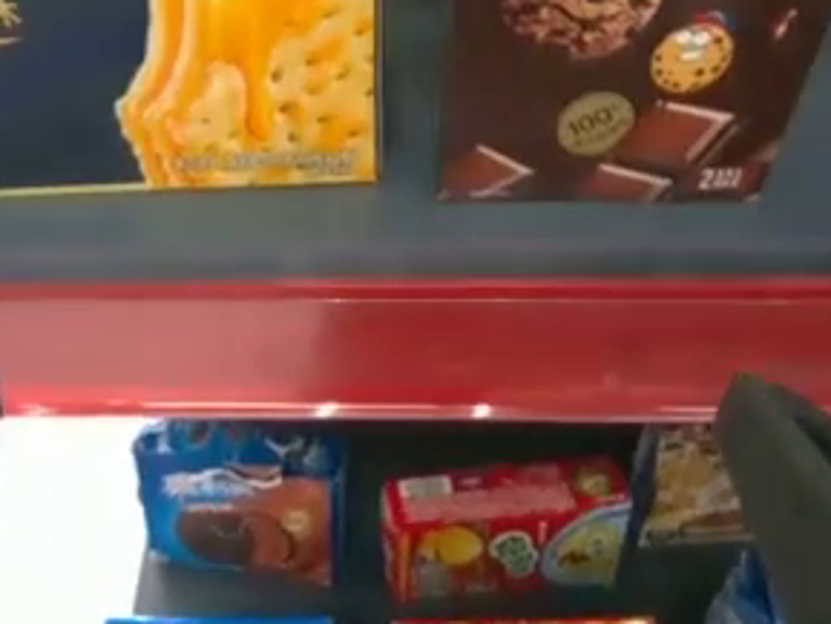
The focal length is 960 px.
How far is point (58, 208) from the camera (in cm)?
27.0
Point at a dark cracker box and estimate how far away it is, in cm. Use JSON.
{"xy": [81, 53], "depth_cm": 24.1}
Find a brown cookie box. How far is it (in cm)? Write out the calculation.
Pixel: (642, 53)
Opposite edges: (447, 63), (812, 63)
Span in the image = 812 - 447 = 365 px
Real span ≈ 8.3 cm
Depth = focal length × real span / span in the image = 960 × 8.3 / 365 = 21.8 cm
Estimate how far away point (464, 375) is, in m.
0.253
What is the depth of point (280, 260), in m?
0.249
